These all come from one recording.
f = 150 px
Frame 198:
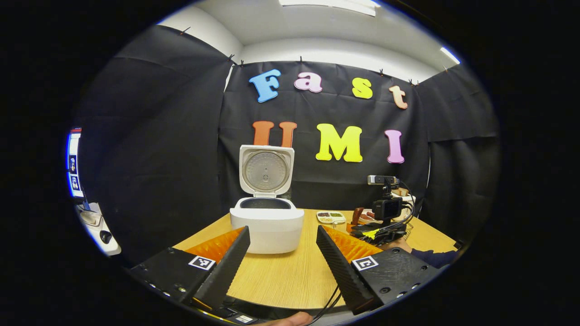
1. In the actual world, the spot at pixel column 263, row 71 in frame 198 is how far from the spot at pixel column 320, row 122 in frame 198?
I'd say 0.689 m.
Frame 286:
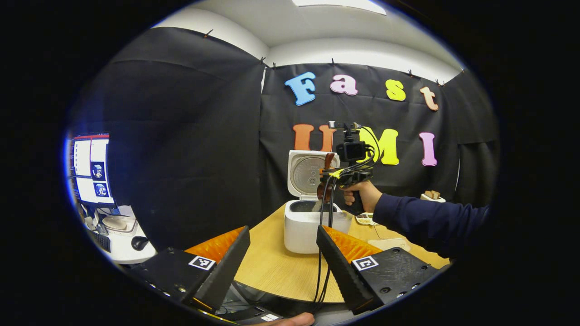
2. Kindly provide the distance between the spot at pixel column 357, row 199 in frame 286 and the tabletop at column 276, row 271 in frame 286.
They're about 0.333 m apart.
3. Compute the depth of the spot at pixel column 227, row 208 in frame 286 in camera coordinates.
Somewhere near 0.806 m.
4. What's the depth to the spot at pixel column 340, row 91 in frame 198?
Looks like 0.926 m.
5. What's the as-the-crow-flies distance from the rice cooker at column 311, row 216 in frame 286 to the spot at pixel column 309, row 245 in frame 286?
The distance is about 0.118 m.
